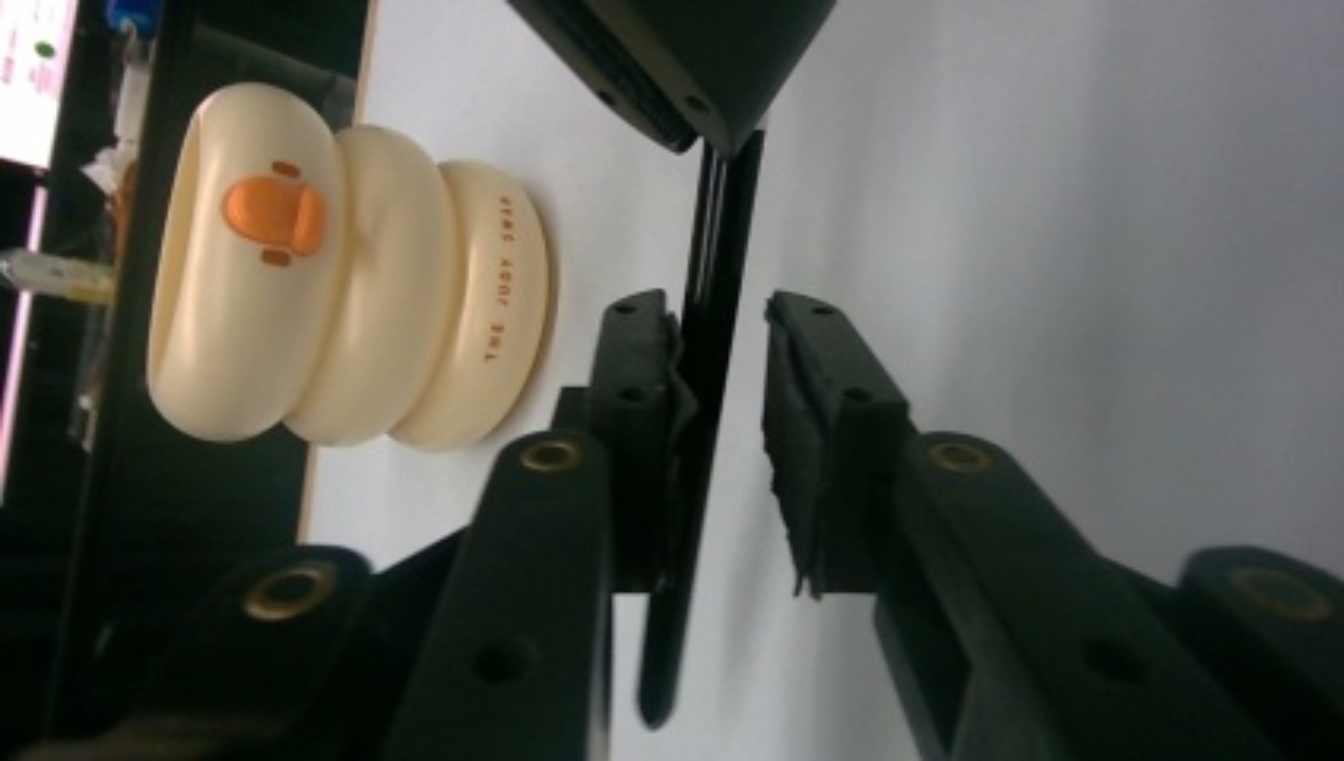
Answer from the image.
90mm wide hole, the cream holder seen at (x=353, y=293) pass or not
no
